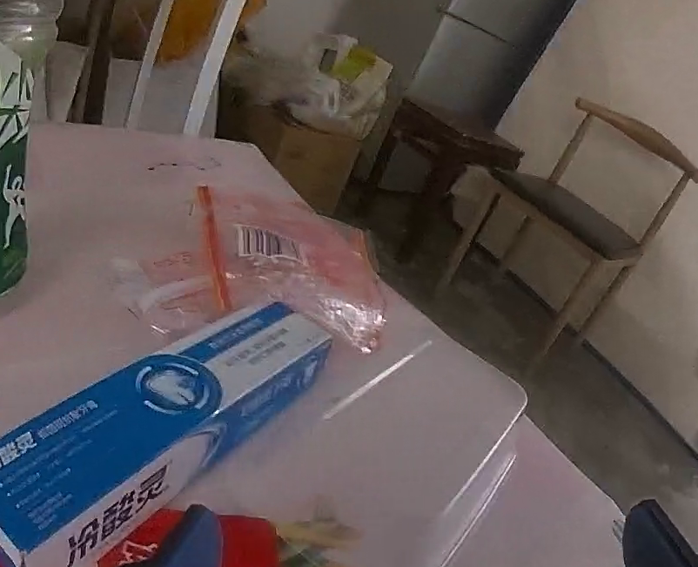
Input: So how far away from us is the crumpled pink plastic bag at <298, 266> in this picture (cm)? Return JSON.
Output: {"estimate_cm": 32.1}
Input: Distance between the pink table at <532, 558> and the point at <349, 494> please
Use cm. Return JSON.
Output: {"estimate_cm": 10.5}
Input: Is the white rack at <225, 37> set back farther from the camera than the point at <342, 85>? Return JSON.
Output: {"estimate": false}
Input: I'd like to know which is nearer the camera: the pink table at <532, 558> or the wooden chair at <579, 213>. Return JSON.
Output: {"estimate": "pink table"}
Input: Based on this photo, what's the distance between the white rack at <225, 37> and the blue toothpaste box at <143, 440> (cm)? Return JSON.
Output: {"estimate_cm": 75.8}
